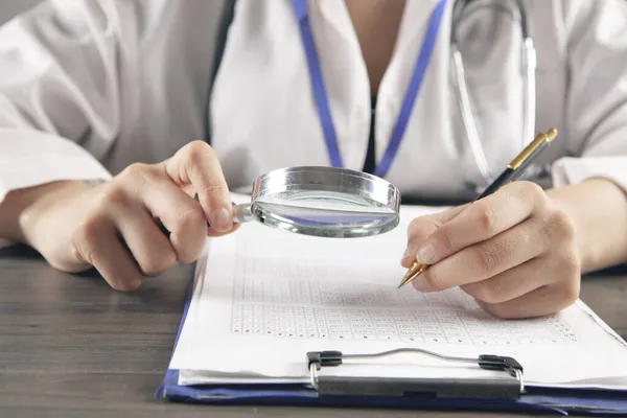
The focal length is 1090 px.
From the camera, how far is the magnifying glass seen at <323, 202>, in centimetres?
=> About 53 centimetres from the camera.
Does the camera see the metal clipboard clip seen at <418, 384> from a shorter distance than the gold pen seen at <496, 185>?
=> Yes
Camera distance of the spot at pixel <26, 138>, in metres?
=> Approximately 0.75 metres.
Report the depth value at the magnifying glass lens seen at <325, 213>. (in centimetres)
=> I'd say 54 centimetres.
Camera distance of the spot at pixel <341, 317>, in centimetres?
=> About 59 centimetres from the camera.
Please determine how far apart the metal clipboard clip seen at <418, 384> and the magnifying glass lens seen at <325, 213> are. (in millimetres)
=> Around 94 millimetres.
